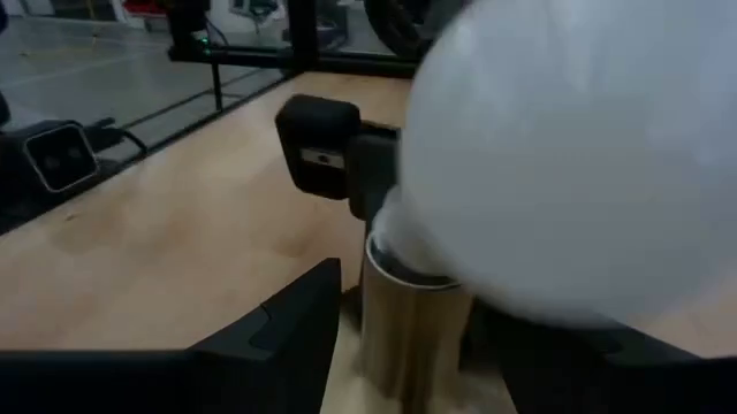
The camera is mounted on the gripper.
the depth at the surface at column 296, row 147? 20.5 cm
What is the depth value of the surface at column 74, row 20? 497.4 cm
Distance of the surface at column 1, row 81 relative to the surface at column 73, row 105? 115.6 cm
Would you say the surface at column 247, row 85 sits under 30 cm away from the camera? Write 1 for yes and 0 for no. 0
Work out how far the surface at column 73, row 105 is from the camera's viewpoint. 291.9 cm
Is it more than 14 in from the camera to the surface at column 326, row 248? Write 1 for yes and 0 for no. 0
